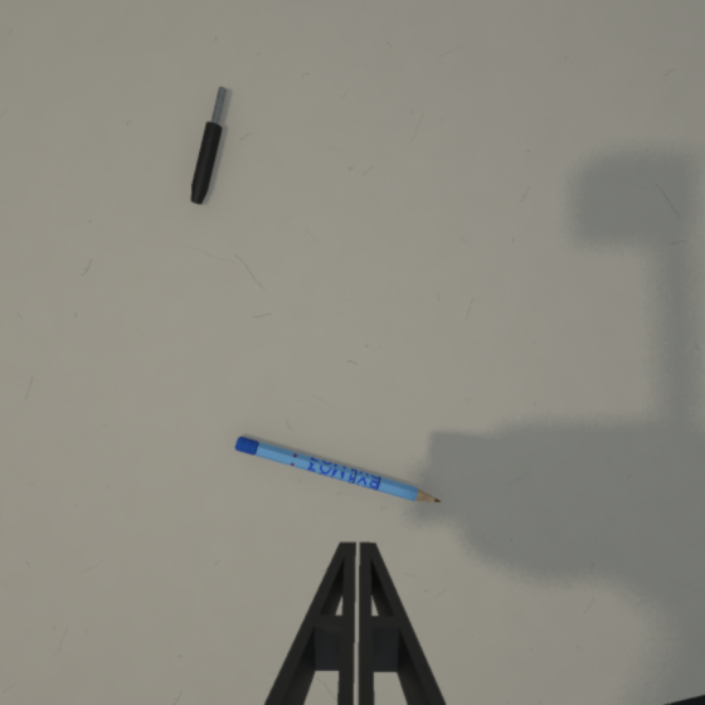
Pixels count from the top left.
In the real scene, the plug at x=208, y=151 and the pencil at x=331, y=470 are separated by 0.161 m, point to point.
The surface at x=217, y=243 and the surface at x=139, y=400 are 0.085 m apart.
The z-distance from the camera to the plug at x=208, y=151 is 0.219 m.
